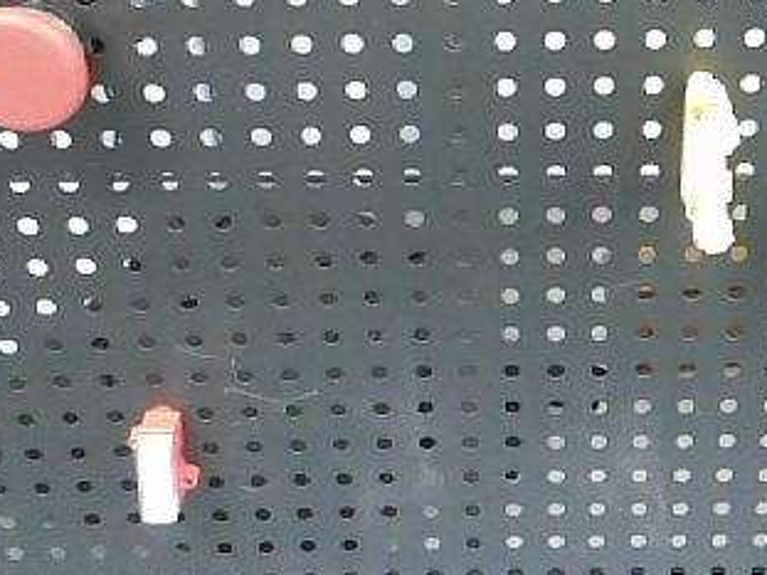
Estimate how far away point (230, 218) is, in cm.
40.3
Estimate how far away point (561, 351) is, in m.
0.43
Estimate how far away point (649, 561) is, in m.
0.47
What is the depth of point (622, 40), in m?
0.38
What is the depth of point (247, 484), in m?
0.46
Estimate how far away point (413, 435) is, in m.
0.45
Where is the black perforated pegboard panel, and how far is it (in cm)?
(351, 176), 40.0 cm
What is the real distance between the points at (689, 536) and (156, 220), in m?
0.23
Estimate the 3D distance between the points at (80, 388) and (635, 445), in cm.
20.2
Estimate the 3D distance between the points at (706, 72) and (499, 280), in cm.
10.2
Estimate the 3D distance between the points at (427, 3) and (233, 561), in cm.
24.1
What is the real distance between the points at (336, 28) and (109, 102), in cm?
7.8
